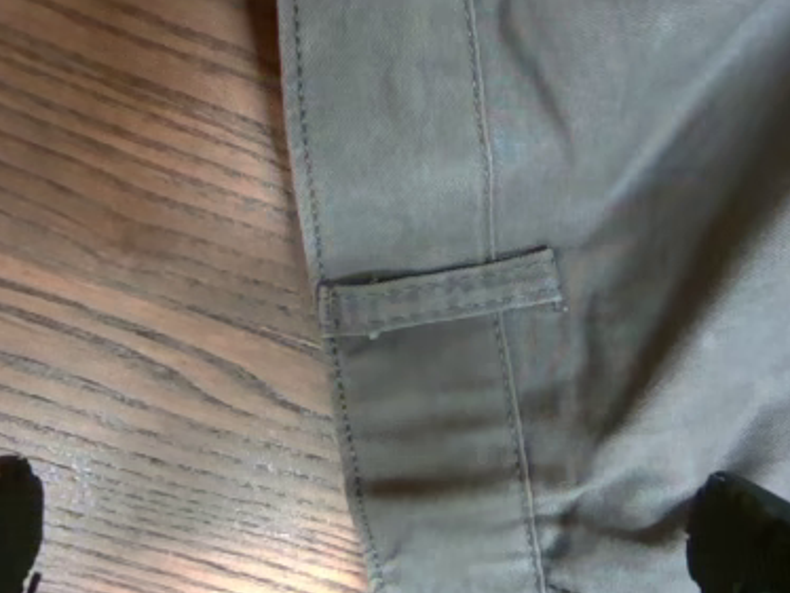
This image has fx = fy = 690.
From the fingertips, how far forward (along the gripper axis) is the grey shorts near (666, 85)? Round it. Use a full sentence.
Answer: Only counting the approach direction, the grey shorts near (666, 85) is forward of the fingertip plane by 7 cm.
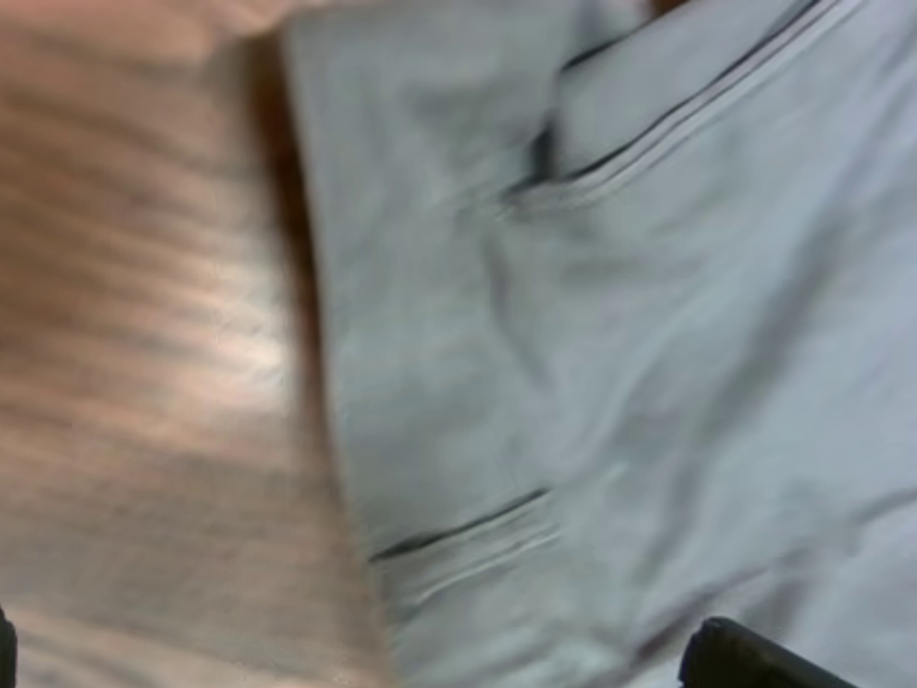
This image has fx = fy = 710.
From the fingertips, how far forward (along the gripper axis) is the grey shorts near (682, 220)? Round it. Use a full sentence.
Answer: Only counting the approach direction, the grey shorts near (682, 220) is forward of the fingertip plane by 10 cm.
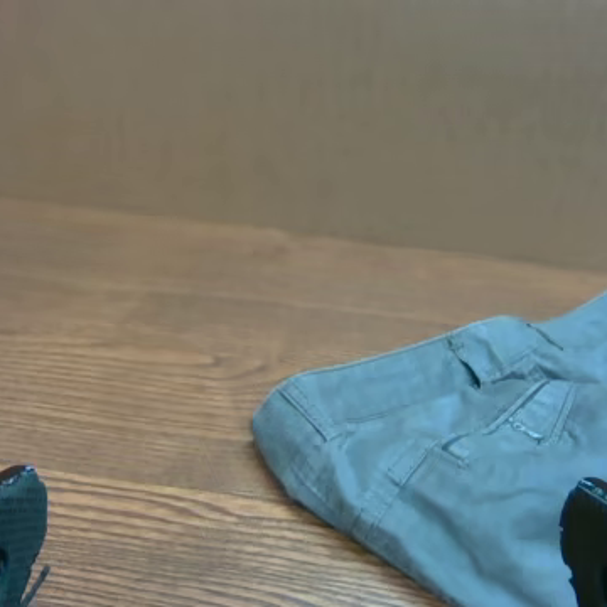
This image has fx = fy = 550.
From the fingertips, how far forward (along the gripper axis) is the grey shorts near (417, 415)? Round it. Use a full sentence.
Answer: Only counting the approach direction, the grey shorts near (417, 415) is forward of the fingertip plane by 21 cm.
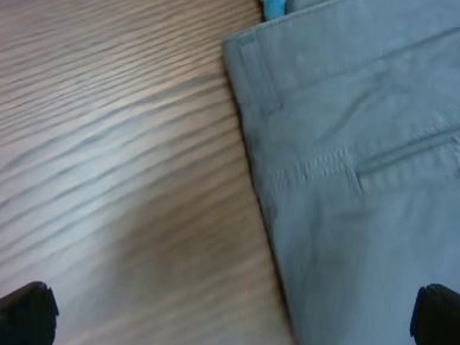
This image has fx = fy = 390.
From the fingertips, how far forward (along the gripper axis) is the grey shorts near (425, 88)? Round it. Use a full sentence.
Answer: Only counting the approach direction, the grey shorts near (425, 88) is forward of the fingertip plane by 15 cm.
